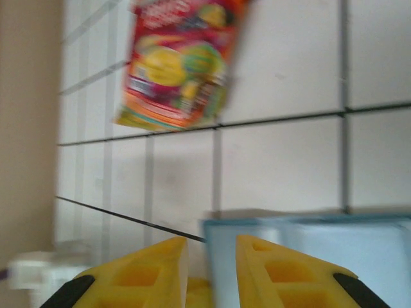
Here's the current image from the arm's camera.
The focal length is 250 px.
Gripper needs to go left or right to reach the red-orange snack packet seen at (176, 61)?

Left

Estimate how much forward motion is left before the fingertips draw even with the red-orange snack packet seen at (176, 61).

5.4 inches

Robot, how far up or down in your own frame do you need to shift to line up with the red-orange snack packet seen at (176, 61)?

2.0 inches up

